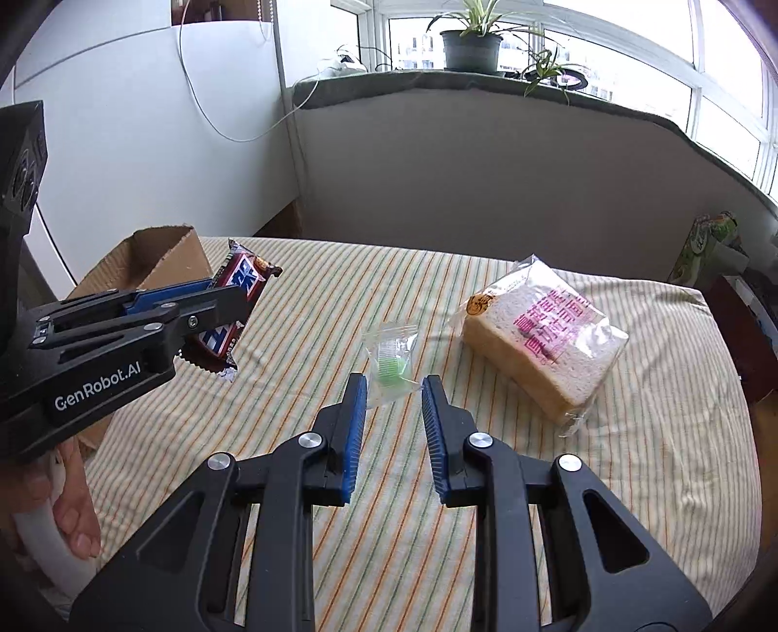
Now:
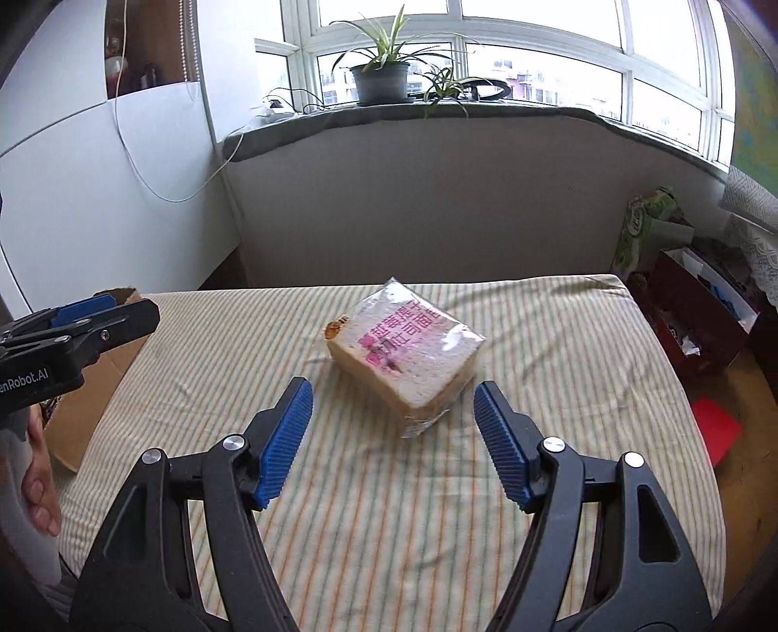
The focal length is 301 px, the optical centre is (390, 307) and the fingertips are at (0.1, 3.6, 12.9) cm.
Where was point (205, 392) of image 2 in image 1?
[288, 364]
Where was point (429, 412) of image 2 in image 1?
[583, 410]
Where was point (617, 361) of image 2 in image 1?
[708, 376]
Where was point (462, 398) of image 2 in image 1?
[596, 396]
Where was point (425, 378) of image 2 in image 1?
[580, 373]
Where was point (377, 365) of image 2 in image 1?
[536, 353]
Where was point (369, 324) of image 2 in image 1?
[522, 303]
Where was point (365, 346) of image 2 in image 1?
[521, 330]
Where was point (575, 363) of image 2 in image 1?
[679, 373]
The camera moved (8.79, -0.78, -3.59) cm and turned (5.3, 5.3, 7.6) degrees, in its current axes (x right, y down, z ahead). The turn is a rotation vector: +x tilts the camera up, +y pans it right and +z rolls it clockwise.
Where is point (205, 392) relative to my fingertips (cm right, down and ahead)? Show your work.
Match in image 1: (288, 364)
Lens distortion: too large to triangulate
Estimated depth: about 23.8 cm
Right of the camera: about -17.6 cm
Down from the camera: about 8.1 cm
Offset = (right, down, depth) - fingertips = (-17.6, 8.1, 23.8) - (0.1, 3.6, 12.9) = (-17.7, 4.5, 10.9) cm
Would closing now pinch that exact spot? no
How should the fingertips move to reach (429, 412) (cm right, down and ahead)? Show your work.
Match in image 1: (583, 410)
Lens distortion: too large to triangulate
Estimated depth: about 19.2 cm
Right of the camera: about 2.6 cm
Down from the camera: about 7.1 cm
Offset = (right, down, depth) - fingertips = (2.6, 7.1, 19.2) - (0.1, 3.6, 12.9) = (2.5, 3.5, 6.3) cm
Would closing now pinch that exact spot? no
